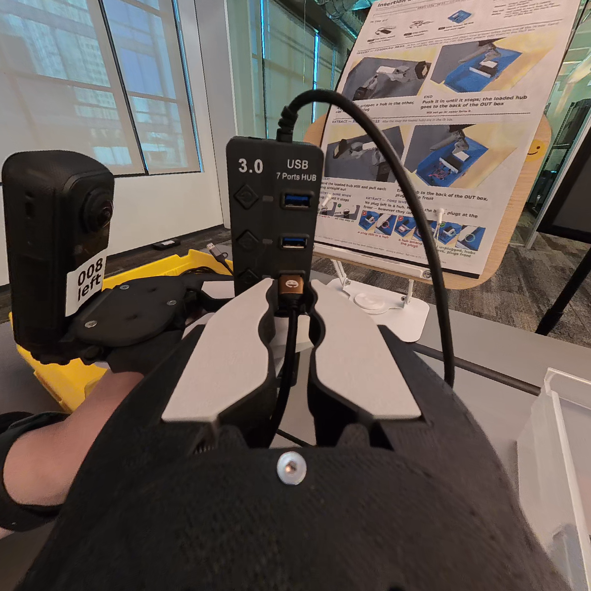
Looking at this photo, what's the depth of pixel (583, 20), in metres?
3.149 metres
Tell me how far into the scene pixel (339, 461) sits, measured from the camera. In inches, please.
2.0 inches
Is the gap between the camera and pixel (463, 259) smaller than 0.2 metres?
no
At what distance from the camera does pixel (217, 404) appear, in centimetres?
6.6 centimetres
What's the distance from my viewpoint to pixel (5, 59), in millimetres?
1736 millimetres
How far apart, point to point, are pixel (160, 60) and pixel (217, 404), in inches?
145.0 inches
